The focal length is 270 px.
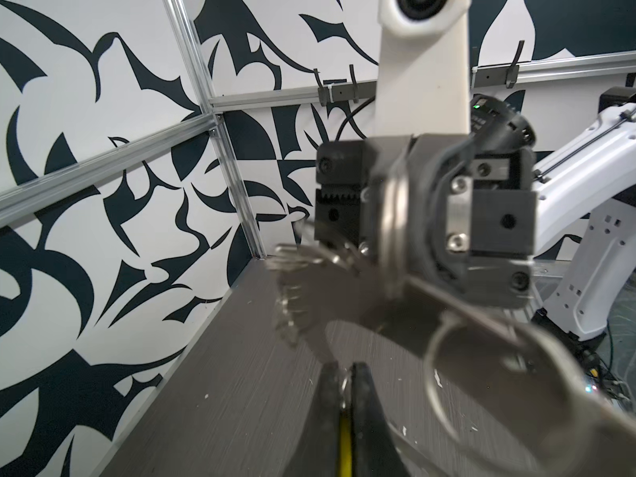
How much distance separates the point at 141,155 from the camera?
0.538 meters

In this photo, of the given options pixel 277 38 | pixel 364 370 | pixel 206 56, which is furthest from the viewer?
pixel 206 56

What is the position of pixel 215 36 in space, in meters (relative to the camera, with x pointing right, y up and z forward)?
(-0.235, 0.440, 0.628)

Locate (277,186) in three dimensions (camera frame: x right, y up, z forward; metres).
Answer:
(-0.115, 0.146, 0.801)

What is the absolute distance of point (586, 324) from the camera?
33.7 centimetres

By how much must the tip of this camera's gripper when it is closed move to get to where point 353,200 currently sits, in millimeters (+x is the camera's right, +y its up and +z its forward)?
(10, 66, 37)

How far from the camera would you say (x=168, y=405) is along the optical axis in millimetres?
572

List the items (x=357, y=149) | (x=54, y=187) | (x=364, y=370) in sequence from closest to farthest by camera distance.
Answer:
(x=364, y=370) < (x=357, y=149) < (x=54, y=187)

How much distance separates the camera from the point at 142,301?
0.598 m

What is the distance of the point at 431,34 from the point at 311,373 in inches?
22.41

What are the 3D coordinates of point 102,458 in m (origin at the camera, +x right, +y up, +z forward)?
(-0.384, -0.370, 0.536)

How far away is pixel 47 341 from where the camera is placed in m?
0.463

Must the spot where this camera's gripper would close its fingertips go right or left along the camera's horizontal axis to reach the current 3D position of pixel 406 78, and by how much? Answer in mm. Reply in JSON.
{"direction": "right", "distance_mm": 34}

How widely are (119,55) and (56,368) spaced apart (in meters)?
0.516

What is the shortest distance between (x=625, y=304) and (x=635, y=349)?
11.5 cm

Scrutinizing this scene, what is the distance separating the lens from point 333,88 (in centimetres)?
57.5

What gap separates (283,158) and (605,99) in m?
0.639

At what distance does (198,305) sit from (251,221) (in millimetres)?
283

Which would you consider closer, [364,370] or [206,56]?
[364,370]

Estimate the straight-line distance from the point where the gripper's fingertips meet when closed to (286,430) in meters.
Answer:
0.479

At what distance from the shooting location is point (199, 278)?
73.7cm

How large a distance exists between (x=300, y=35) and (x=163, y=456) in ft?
2.619

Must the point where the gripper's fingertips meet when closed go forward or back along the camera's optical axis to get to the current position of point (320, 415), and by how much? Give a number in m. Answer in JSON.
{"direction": "back", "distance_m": 0.025}

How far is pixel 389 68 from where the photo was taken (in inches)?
4.73

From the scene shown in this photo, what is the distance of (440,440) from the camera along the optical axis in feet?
1.394

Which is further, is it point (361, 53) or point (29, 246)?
point (361, 53)
